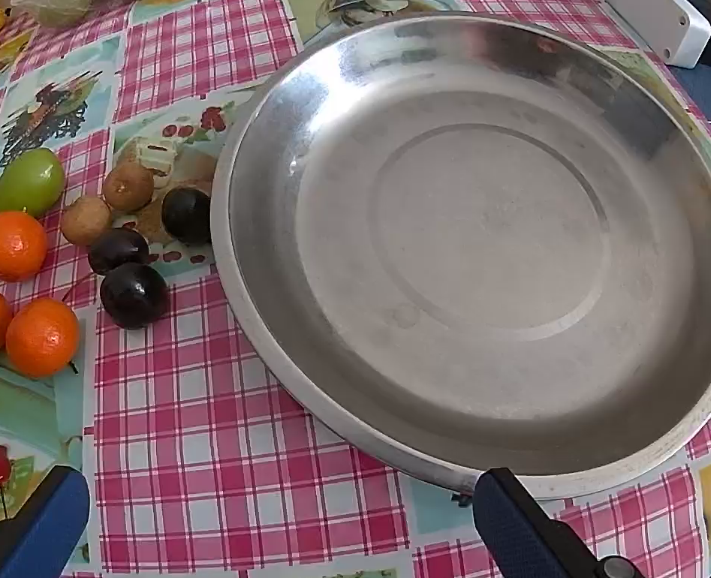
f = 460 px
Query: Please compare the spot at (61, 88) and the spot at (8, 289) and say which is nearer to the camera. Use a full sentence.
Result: Of the spot at (61, 88) and the spot at (8, 289), the one in front from the camera's view is the spot at (8, 289).
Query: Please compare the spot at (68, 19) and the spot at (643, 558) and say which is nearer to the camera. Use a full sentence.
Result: Of the spot at (68, 19) and the spot at (643, 558), the one in front from the camera's view is the spot at (643, 558).
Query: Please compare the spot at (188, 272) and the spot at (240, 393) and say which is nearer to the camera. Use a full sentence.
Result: Of the spot at (188, 272) and the spot at (240, 393), the one in front from the camera's view is the spot at (240, 393).
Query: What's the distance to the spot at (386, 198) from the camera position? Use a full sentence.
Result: Seen from the camera, the spot at (386, 198) lies at a depth of 20.7 centimeters.
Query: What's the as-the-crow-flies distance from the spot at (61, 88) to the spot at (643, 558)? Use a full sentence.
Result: The segment joining the spot at (61, 88) and the spot at (643, 558) has a length of 44.7 centimeters.
